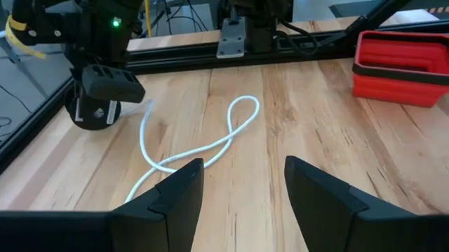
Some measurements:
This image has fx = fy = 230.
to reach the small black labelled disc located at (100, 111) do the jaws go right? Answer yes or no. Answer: no
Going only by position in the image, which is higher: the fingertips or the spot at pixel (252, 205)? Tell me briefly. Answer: In the image, the fingertips appear higher than the spot at pixel (252, 205).
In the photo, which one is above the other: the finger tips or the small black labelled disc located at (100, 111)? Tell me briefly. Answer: In the photo, the small black labelled disc located at (100, 111) is above the finger tips.
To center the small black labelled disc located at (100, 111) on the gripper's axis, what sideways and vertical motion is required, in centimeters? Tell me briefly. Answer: Move the gripper 19.0 centimeters left and 3.2 centimeters down.
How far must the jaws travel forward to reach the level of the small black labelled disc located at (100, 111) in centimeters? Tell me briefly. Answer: 21.4 centimeters or so.
